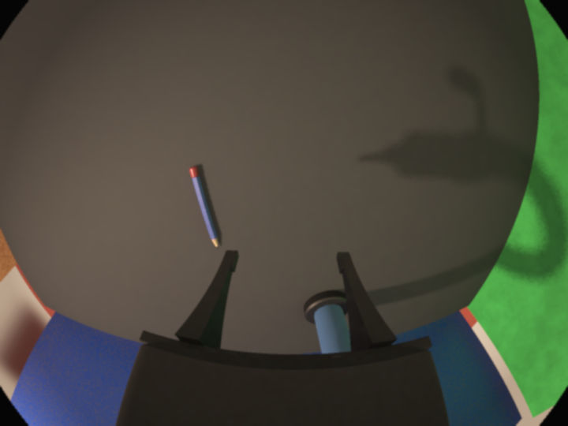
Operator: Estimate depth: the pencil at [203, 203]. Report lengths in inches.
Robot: 10in
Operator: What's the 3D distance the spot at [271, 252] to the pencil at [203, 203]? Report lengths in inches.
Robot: 5in
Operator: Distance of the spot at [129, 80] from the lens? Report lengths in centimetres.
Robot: 17cm
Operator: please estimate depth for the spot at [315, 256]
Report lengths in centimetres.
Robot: 31cm
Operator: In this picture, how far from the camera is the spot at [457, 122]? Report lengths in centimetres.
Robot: 23cm
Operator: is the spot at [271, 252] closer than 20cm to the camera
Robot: Nope
